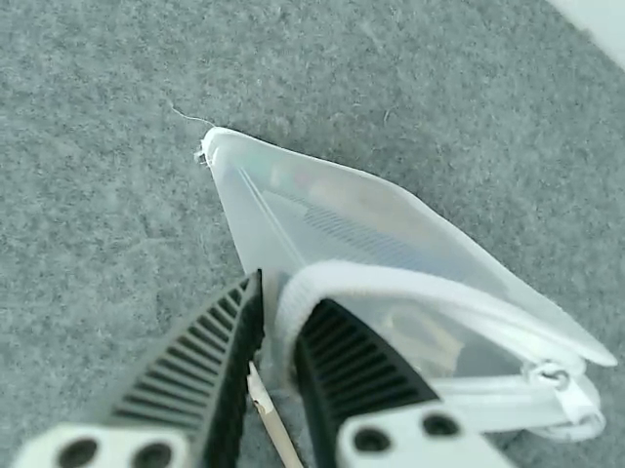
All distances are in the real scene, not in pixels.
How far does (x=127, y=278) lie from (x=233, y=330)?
204mm

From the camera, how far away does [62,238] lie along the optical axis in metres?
0.27

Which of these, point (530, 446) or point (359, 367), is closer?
point (359, 367)

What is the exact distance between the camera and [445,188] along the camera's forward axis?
1.208 feet

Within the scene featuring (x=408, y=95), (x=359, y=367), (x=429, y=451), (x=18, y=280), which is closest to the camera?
(x=429, y=451)

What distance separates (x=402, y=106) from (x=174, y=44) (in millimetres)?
183

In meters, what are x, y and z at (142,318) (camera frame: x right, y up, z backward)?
(-0.108, -0.052, -0.283)

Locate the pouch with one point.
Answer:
[391,235]

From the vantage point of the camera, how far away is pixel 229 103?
31.6cm

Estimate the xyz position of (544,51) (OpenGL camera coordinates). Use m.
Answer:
(0.221, 0.176, -0.420)

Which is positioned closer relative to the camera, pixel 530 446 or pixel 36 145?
pixel 36 145

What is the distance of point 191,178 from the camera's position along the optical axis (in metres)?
0.30

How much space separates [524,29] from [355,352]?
1.409 ft

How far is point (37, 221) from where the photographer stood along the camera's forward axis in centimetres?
27.0

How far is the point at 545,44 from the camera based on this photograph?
0.42 metres

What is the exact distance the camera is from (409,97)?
0.37 metres

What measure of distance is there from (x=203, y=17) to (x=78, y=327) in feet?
0.74

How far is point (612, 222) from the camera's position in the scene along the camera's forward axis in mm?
432
